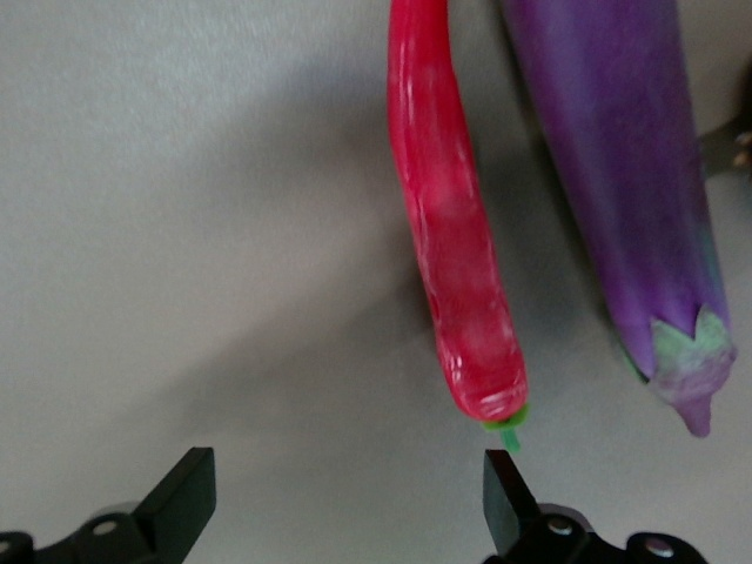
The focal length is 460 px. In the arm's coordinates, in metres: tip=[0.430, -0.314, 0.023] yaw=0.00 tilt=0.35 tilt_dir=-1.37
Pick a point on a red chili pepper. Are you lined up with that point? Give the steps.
Red chili pepper: pixel (476, 341)
Going straight down, the gripper lands at: (349, 400)
Offset right in the image ≈ 0.046 m
Offset up in the image ≈ 0.040 m
Image right, in the arm's axes = (cos(yaw), sin(yaw)) = (cos(0.00), sin(0.00)) = (1.000, 0.000)
Image up, in the arm's axes = (-sin(yaw), cos(yaw)) = (0.000, 1.000)
Move = offset right * image right + offset up * image up = 0.046 * (1.000, 0.000) + 0.040 * (0.000, 1.000) = (0.046, 0.040) m
Goal = tip + move = (0.430, -0.314) + (0.046, 0.040) = (0.476, -0.274) m
Length of the move = sqrt(0.046^2 + 0.040^2) = 0.061 m
Lined up (within 0.02 m)? 0.061 >= 0.02, so no
